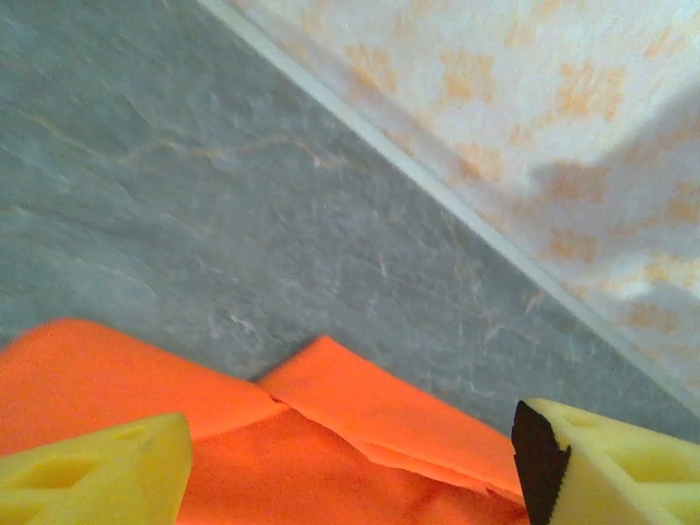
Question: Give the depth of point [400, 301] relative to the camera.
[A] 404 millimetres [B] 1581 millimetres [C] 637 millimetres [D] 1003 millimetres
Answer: A

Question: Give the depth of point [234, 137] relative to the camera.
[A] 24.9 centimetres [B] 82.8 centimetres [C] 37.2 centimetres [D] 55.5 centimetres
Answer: C

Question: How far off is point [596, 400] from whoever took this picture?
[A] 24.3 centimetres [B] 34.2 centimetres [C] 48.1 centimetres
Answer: C

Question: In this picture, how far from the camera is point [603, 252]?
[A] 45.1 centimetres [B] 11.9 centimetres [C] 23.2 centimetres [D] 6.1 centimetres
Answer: A

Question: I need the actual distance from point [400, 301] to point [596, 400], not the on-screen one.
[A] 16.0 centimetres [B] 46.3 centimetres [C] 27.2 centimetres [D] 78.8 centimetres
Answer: C

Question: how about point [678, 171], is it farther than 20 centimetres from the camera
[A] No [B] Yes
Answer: B

